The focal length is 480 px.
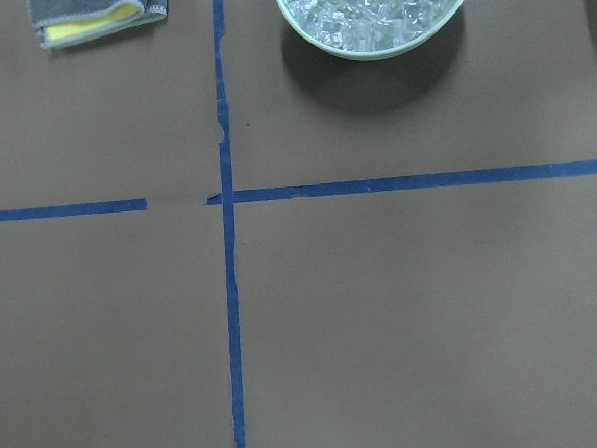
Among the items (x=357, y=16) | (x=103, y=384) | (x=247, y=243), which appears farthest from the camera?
(x=103, y=384)

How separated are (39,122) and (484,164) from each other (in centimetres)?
37.7

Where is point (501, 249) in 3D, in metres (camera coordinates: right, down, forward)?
(0.144, 0.018, 0.346)

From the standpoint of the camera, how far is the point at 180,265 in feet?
1.30

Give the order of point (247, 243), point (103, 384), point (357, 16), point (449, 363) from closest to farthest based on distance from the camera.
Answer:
point (357, 16)
point (449, 363)
point (247, 243)
point (103, 384)

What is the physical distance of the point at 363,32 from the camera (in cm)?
33.0

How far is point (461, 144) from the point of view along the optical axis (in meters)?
0.35

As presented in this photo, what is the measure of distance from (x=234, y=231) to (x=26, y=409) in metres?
0.25

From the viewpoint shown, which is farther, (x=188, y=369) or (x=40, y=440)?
(x=40, y=440)

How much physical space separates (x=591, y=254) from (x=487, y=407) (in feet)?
0.42

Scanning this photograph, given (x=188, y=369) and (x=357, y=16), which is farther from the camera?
(x=188, y=369)

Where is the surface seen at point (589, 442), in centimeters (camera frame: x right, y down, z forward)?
(19.9, 15.0, 33.4)

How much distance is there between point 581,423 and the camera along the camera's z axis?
0.34m

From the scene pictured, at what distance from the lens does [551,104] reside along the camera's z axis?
0.34 metres

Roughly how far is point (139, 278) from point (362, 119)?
0.738ft

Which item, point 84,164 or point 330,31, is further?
point 84,164

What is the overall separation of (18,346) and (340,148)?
0.34m

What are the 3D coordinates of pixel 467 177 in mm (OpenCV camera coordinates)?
(122, -34, 351)

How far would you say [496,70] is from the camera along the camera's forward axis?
34.8 cm

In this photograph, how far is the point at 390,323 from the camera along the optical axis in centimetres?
36.1

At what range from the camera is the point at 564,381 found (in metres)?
0.34

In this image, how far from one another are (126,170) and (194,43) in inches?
4.75

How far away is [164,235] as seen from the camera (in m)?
0.40
